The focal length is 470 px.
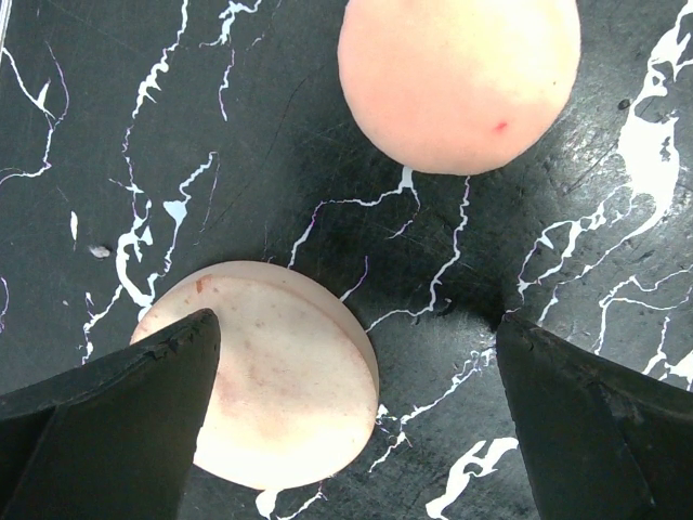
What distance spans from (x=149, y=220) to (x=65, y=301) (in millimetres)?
53

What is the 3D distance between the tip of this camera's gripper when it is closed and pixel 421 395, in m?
0.04

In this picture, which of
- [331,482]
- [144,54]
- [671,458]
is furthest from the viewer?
[331,482]

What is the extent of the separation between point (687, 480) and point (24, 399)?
0.10 m

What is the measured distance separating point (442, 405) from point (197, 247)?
10.1cm

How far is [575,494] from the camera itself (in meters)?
0.09

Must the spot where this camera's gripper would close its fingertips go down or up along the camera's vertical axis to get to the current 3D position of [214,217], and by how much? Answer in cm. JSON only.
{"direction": "up", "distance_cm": 3.3}

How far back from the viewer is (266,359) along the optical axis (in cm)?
15.5

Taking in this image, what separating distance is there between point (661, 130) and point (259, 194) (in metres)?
0.12

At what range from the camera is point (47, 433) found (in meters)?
0.07

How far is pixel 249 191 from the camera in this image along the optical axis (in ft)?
0.48

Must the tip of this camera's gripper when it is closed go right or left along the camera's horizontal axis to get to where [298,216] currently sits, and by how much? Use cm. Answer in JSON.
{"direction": "left", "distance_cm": 1.8}

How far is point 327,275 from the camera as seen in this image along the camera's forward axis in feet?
0.51

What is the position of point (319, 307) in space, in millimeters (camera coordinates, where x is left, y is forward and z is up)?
(8, 146, -15)

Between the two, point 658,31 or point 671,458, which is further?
point 658,31

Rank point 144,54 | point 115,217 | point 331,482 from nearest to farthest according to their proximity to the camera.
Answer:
point 144,54, point 115,217, point 331,482

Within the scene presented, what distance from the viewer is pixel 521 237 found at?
0.453ft

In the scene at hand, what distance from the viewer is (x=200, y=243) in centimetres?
15.8

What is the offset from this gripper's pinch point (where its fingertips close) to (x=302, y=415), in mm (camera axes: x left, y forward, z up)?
(18, 12, -34)

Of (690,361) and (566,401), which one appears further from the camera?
(690,361)

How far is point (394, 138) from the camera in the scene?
4.79 inches

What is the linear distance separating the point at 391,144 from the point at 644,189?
72mm

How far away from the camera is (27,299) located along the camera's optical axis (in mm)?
180

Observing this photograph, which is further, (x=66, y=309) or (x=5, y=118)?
(x=66, y=309)

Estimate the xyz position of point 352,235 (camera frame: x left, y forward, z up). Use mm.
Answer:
(-2, 147, 8)

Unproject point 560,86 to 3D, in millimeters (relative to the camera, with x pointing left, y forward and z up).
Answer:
(-51, 110, 42)

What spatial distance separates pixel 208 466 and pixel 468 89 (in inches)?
6.26
